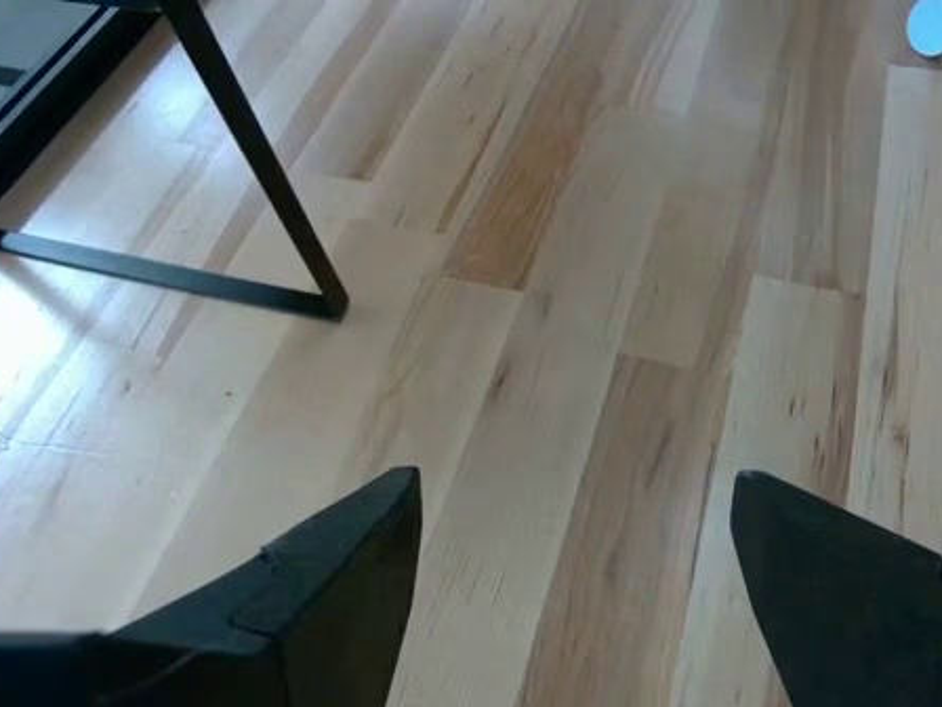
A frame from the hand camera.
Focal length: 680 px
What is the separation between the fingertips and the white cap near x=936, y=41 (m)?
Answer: 0.327
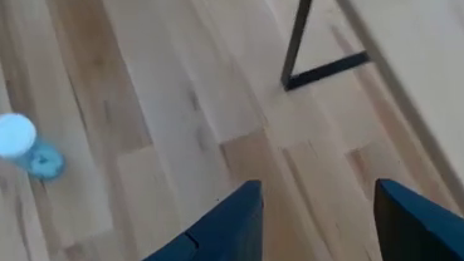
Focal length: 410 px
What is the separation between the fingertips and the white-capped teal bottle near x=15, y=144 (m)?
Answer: 0.213
